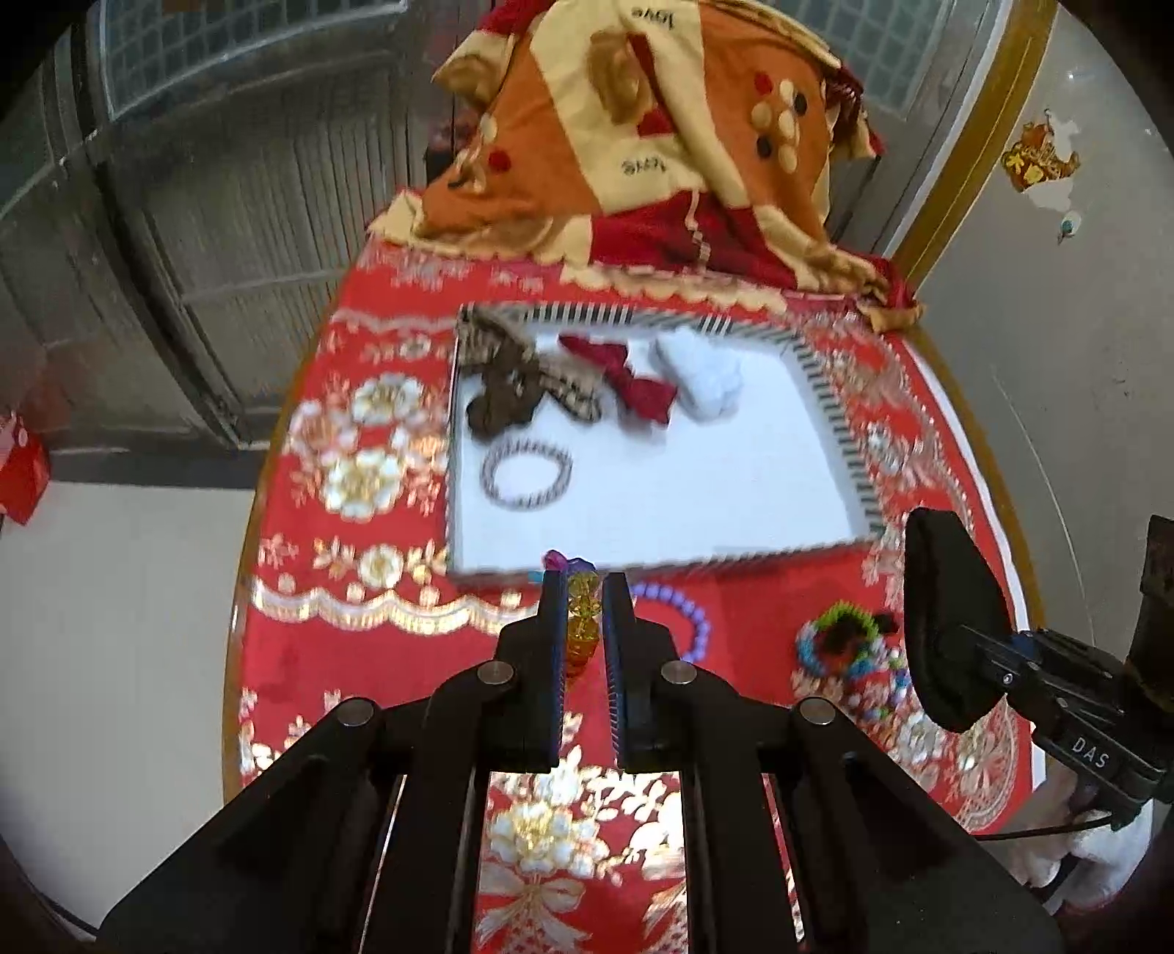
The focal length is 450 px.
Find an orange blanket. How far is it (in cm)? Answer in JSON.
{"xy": [674, 137], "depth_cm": 44.6}
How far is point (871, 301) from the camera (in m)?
0.54
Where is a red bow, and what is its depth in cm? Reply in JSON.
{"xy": [650, 398], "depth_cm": 34.2}
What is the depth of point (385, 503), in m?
0.30
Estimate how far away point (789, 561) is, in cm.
31.7
